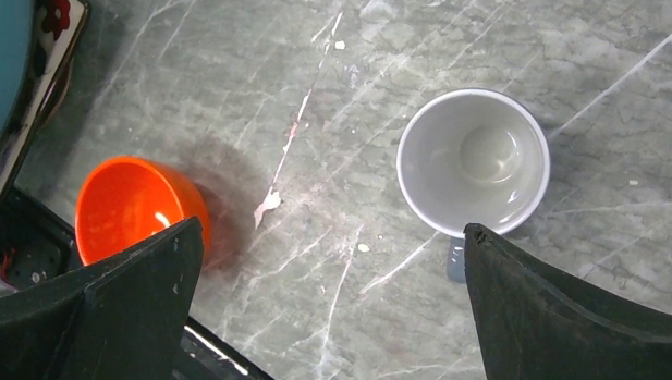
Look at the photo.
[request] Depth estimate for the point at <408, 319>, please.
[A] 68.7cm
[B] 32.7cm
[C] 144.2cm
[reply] [B] 32.7cm
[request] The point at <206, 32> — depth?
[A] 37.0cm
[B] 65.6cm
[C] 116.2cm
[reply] [A] 37.0cm
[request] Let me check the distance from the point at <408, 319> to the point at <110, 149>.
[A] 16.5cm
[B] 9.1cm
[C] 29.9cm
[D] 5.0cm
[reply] [C] 29.9cm
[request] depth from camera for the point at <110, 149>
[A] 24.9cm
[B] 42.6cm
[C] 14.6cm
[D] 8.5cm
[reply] [B] 42.6cm
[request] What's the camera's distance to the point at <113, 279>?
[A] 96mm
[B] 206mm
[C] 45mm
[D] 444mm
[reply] [A] 96mm
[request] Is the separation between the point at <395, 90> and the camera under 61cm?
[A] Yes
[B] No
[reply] [A] Yes
